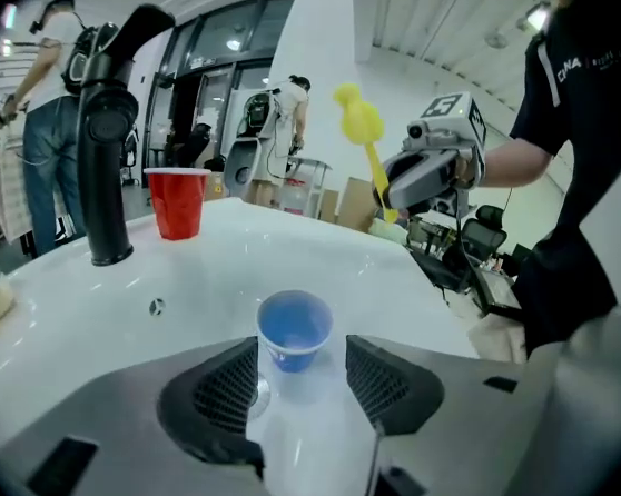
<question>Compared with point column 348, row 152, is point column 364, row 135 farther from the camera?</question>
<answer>no</answer>
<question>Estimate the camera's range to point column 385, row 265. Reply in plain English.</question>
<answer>Maybe 24.7 centimeters.</answer>
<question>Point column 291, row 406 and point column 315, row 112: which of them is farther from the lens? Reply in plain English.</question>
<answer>I'd go with point column 315, row 112.</answer>
